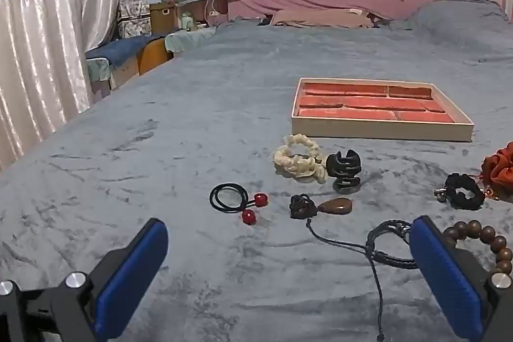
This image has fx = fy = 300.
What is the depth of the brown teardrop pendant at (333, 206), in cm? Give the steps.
Real size: about 4.0 cm
Opposite edges: (317, 206), (352, 206)
Size in pixels = 352 - 317 = 35 px
Distance from the camera = focal length * real size / size in pixels = 300 * 4.0 / 35 = 34.3 cm
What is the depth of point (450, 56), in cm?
108.2
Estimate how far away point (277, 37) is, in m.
1.410
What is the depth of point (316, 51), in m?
1.103
